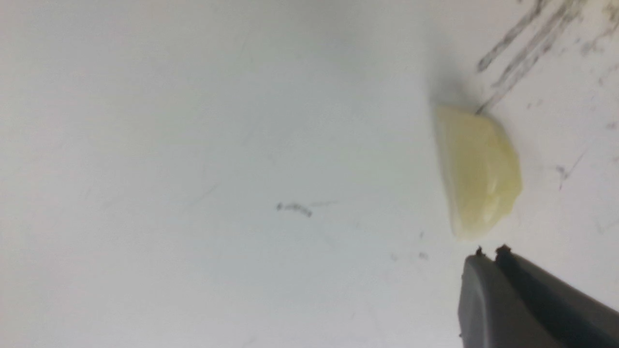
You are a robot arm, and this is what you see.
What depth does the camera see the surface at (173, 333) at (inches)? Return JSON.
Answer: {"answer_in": 8.2}
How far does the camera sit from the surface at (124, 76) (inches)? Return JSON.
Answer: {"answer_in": 7.8}
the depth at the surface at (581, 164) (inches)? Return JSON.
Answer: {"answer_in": 7.8}
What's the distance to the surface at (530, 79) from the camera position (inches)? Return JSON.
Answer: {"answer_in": 7.7}
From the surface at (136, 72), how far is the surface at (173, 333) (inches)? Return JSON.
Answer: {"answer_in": 4.8}
